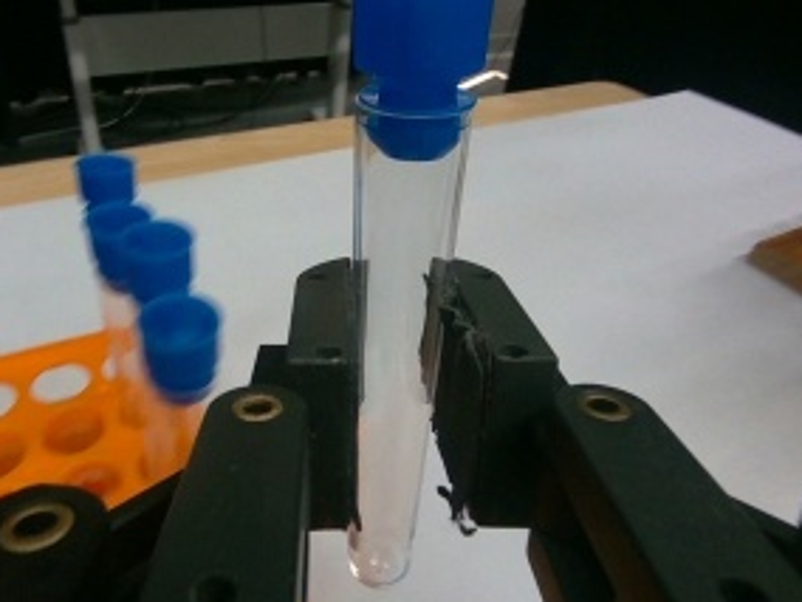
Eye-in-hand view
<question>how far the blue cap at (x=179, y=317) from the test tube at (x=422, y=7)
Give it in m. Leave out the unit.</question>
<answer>0.081</answer>
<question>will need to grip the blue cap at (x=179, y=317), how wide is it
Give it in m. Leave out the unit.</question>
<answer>0.014</answer>
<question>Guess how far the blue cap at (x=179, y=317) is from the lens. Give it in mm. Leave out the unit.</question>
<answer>121</answer>
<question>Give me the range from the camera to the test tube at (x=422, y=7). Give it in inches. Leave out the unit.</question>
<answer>2.2</answer>
